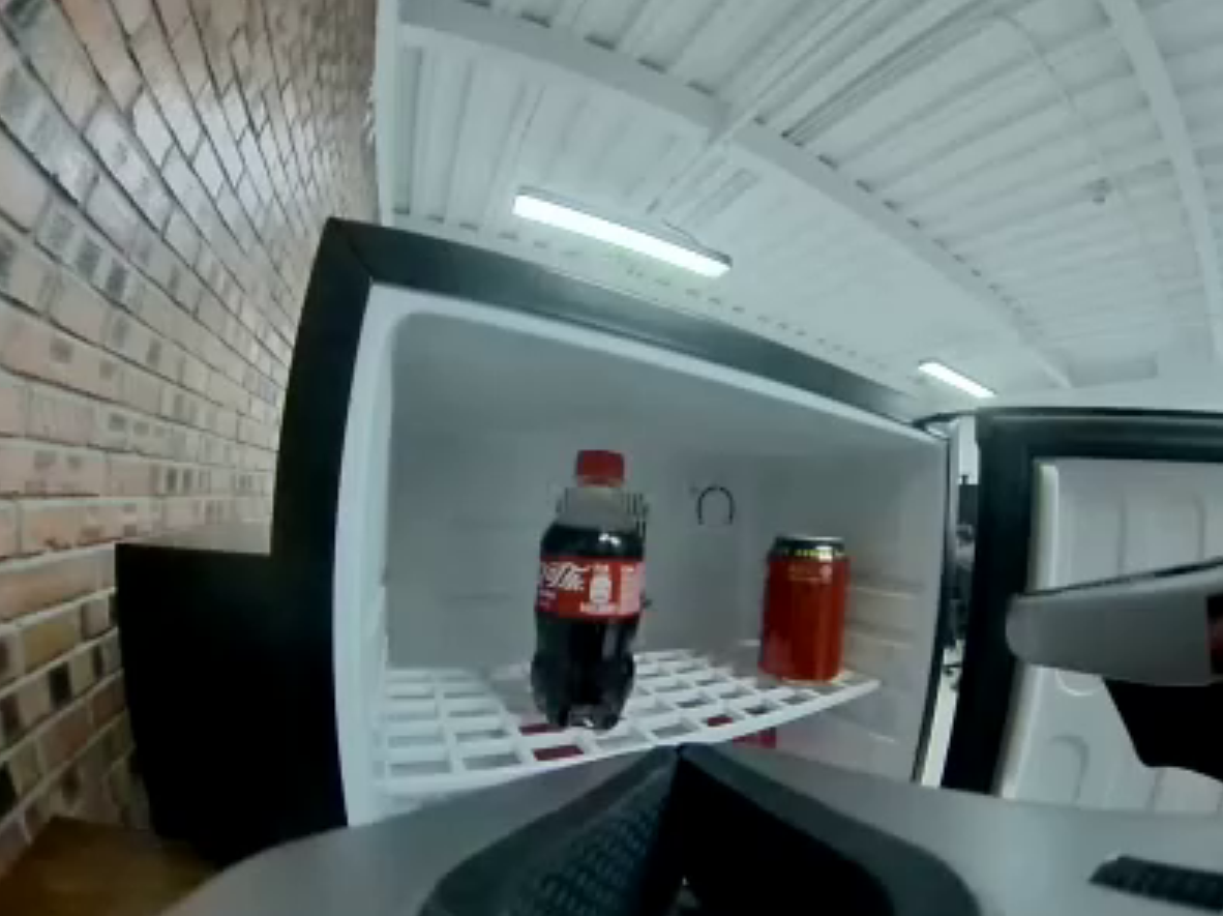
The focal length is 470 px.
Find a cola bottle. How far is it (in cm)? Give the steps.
Location: (588, 594)
Edge pixels: (579, 723), (601, 454)
Size in pixels = √((601 − 579)² + (723 − 454)²) = 270 px
Physical size ≈ 15.1 cm
Depth = focal length × physical size / size in pixels = 470 × 15.1 / 270 = 26.3 cm
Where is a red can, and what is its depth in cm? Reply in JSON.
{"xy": [805, 607], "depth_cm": 33.2}
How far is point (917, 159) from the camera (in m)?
1.673
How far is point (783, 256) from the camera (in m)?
2.650
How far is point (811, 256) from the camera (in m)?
2.585
